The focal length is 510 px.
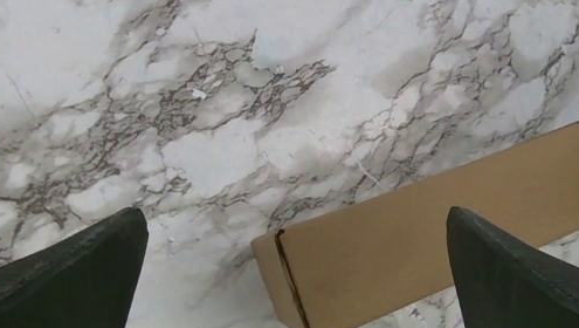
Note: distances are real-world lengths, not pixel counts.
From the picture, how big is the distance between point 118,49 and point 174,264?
0.136m

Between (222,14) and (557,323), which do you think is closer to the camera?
(557,323)

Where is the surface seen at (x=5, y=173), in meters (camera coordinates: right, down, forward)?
(-0.160, 0.006, 0.294)

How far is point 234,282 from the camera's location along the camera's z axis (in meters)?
0.305

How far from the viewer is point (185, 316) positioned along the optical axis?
0.973ft

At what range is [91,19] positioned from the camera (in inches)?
12.54

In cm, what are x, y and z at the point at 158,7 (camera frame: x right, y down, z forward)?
(-8.3, -10.0, 32.7)

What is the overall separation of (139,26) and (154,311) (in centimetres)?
17.3

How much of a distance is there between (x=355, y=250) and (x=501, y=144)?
0.183m

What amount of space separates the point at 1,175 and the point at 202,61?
0.133m

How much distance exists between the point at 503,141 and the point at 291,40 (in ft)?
0.544

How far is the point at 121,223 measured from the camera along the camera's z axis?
134 millimetres

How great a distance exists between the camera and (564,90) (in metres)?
0.370

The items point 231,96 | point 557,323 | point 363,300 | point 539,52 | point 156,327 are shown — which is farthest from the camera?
point 539,52

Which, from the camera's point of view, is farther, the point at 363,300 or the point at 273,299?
the point at 273,299

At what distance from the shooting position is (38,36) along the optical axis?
31.1 cm

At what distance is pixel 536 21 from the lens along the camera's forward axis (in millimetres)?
377

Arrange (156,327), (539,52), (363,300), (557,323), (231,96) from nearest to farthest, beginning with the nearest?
(557,323)
(363,300)
(156,327)
(231,96)
(539,52)

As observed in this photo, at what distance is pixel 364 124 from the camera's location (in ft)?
1.105

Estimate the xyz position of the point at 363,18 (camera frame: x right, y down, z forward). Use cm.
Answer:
(5.2, -10.2, 35.1)

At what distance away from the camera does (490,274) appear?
11.1cm

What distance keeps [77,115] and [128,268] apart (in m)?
0.196

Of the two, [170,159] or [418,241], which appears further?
[170,159]
